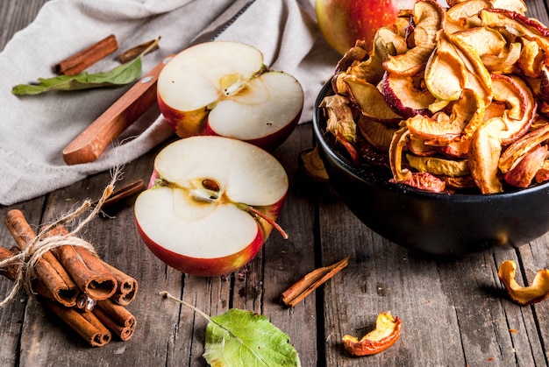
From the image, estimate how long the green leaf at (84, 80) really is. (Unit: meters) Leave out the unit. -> 0.085
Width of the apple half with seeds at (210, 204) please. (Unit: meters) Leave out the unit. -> 0.073
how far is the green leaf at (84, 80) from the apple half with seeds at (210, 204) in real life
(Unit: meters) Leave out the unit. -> 0.186
